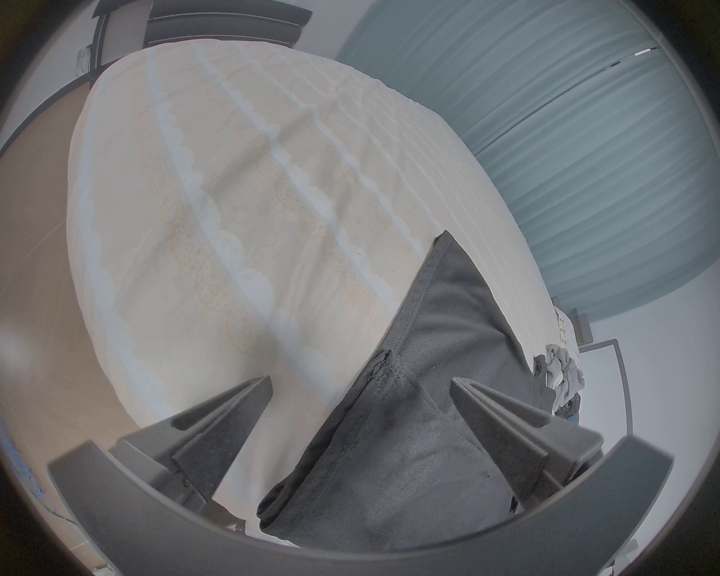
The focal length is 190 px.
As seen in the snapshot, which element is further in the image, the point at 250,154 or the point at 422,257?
the point at 422,257

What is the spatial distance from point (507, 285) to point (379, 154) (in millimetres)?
360

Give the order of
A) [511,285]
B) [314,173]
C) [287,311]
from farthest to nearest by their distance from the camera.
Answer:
[511,285], [314,173], [287,311]

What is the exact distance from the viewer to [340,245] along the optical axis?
0.14 metres

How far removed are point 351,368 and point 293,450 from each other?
5.9 cm

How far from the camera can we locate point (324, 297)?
0.12 meters

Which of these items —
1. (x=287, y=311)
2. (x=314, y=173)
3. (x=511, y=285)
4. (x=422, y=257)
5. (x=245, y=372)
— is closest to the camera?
(x=245, y=372)

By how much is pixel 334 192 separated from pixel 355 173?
4.7cm

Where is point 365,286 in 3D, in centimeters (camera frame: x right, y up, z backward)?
(0.4, 0.1, -14.3)

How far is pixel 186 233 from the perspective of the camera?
0.08 m

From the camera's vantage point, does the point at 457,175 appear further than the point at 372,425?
Yes

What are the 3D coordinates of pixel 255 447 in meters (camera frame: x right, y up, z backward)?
(-0.053, -0.080, -0.073)

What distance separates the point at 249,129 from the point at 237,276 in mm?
134

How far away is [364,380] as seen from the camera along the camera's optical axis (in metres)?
0.11

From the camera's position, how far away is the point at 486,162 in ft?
3.59

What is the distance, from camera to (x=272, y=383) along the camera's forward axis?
0.292 ft

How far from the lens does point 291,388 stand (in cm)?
9.4

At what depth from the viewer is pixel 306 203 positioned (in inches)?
5.35

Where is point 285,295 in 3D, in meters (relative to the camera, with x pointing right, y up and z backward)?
(-0.043, -0.004, -0.108)

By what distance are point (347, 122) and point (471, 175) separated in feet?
1.78

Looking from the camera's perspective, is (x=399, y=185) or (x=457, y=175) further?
(x=457, y=175)

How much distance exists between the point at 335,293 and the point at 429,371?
9.8 cm

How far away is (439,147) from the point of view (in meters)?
0.44
